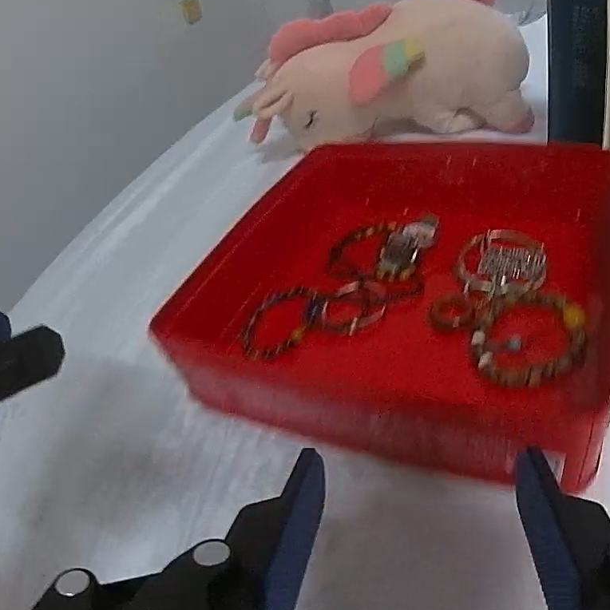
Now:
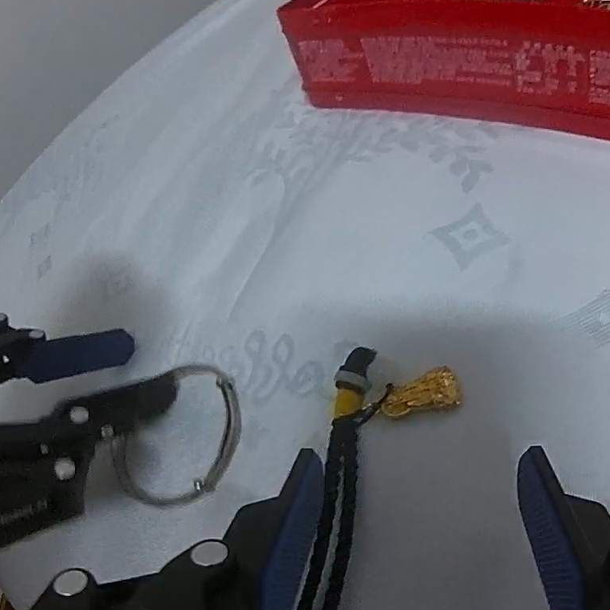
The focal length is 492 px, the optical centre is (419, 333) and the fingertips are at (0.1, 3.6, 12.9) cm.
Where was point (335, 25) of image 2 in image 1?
[200, 358]
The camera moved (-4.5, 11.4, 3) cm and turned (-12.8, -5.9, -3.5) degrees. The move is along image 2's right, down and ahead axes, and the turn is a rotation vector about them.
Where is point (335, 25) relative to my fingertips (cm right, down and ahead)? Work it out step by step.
Match in image 1: (200, 358)
Lens distortion: too large to triangulate
Estimated depth ≈ 21.8 cm
Right of the camera ≈ -4.4 cm
Down from the camera ≈ -16.1 cm
Offset = (right, down, depth) - fingertips = (-4.4, -16.1, 21.8) - (0.1, 3.6, 12.9) = (-4.5, -19.7, 8.9) cm
Between the fingers? no
